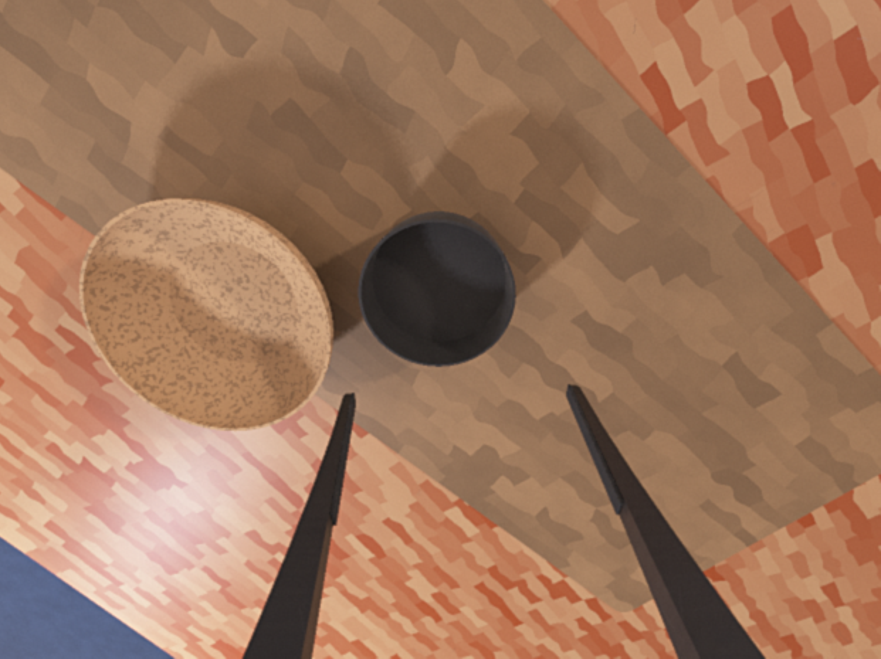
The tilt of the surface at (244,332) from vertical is 90°.
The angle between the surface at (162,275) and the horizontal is 27°.
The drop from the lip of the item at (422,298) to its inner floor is 0.9 inches.
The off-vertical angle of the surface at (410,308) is 90°.
